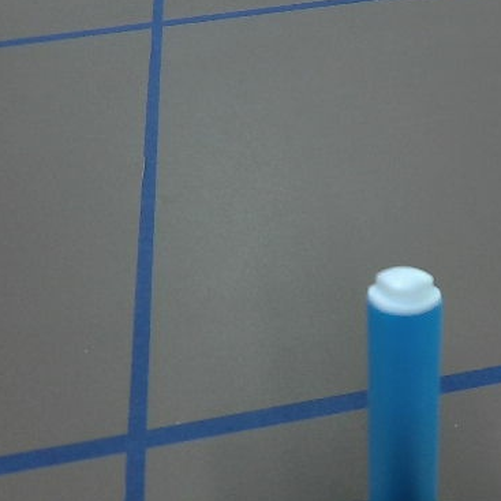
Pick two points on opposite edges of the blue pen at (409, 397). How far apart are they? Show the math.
True size ≈ 1.8 cm
Edge pixels: (369, 397), (438, 397)
Apparent size = 438 - 369 = 69 px
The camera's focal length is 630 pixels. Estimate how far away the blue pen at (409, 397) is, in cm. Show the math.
Distance = focal length · true size / apparent size = 630 · 1.8 / 69 = 16.4 cm
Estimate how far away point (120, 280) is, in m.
0.403
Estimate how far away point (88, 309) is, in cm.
38.9
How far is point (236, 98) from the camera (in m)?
0.518
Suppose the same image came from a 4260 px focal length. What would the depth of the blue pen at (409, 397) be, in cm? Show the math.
Distance = focal length · true size / apparent size = 4260 · 1.8 / 69 = 111.1 cm
